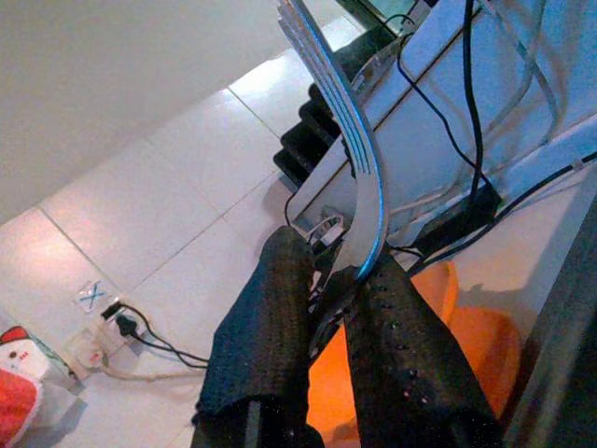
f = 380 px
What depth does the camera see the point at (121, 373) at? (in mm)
722 mm.
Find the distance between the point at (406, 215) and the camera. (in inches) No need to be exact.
Somewhere near 26 in.
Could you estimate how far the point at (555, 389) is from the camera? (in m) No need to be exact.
0.21 m from the camera.
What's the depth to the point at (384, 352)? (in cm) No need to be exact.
It's 6 cm away.
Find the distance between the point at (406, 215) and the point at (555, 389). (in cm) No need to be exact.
Roughly 47 cm in a straight line.
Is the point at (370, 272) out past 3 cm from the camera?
yes
